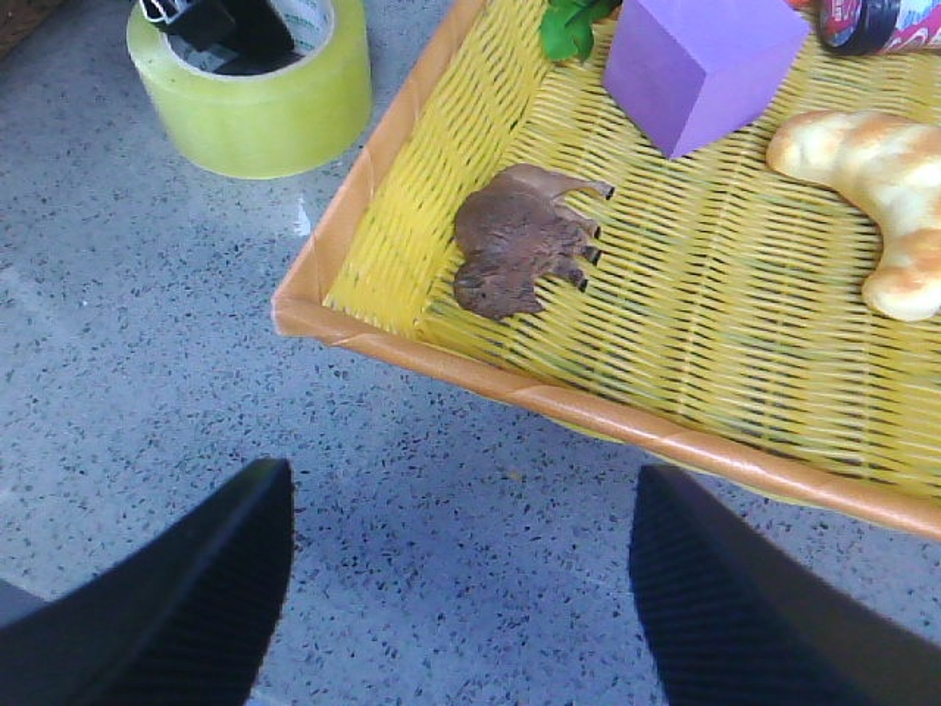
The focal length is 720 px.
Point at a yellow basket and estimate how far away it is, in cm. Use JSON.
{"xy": [721, 346], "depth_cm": 30.1}
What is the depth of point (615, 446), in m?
0.289
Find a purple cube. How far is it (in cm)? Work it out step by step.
Pixel: (697, 66)
Edges: (605, 78), (782, 78)
Span in the image = 782 − 605 = 177 px
Real span ≈ 8.3 cm
Depth = focal length × real span / span in the image = 720 × 8.3 / 177 = 33.8 cm
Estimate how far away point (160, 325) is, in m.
0.311
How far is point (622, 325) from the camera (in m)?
0.304
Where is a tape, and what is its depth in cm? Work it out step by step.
Pixel: (275, 124)
Edges: (147, 91), (369, 87)
Span in the image = √((369 − 147)² + (91 − 87)²) = 222 px
Real span ≈ 10.1 cm
Depth = focal length × real span / span in the image = 720 × 10.1 / 222 = 32.8 cm
